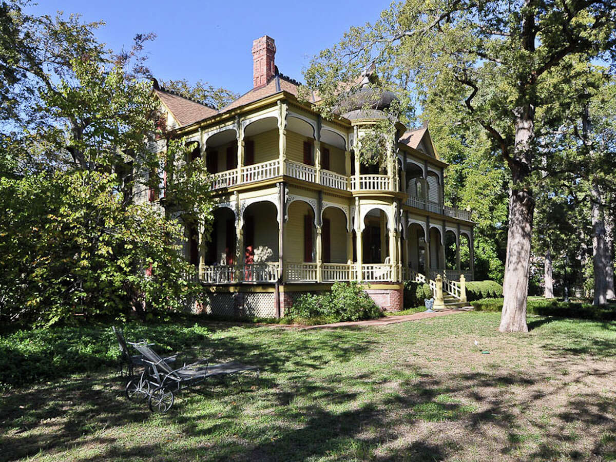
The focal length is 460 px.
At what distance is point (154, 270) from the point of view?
47.1 ft

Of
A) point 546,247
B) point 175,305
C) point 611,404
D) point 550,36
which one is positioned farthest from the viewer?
point 546,247

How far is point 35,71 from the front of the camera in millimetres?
21922

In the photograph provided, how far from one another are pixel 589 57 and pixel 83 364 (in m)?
15.2

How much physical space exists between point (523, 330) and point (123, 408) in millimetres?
10918

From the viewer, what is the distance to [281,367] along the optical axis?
8.79 m

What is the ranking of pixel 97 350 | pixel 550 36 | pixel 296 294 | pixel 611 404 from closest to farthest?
pixel 611 404 < pixel 97 350 < pixel 550 36 < pixel 296 294

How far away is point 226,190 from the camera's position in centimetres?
1988

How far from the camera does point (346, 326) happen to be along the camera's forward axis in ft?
49.0

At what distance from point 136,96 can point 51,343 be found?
10380 mm

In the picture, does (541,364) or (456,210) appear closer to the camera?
(541,364)

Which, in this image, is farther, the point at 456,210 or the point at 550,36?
the point at 456,210

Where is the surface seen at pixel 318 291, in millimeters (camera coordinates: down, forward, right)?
(2508, 19000, 434)

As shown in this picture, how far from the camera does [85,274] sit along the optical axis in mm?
12844

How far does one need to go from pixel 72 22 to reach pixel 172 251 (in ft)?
50.0

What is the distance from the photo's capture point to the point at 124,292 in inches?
532

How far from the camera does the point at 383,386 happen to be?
7.23m

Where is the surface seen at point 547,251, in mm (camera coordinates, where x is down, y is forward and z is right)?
(1393, 31656, 16488)

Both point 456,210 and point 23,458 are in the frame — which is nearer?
point 23,458

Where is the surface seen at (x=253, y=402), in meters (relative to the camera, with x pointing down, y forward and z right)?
(2.43, 6.52, -0.77)

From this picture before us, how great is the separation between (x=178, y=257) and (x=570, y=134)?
2173 cm

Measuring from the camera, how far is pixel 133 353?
9.74 m

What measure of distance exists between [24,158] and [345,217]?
15.7 metres
